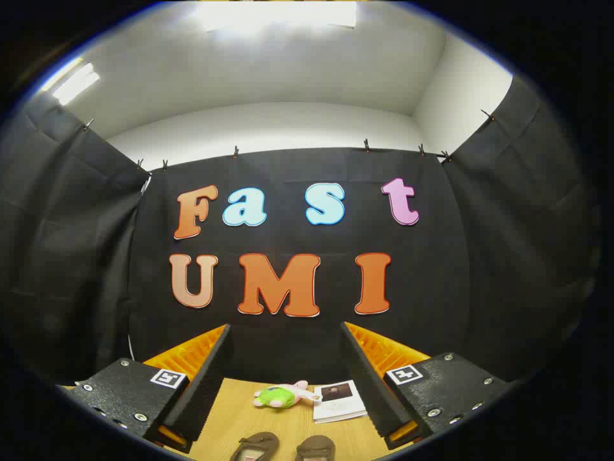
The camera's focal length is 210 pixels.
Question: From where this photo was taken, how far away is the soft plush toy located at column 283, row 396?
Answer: Maybe 17.4 in.

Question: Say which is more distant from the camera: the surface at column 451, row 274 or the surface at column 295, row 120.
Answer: Looks like the surface at column 295, row 120.

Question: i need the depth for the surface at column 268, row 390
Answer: It's roughly 18.6 in from the lens.

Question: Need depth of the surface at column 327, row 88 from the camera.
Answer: Roughly 71.7 in.

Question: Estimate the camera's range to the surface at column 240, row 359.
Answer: That's 29.3 in.

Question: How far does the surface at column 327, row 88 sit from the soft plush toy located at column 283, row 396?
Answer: I get 109.7 in.

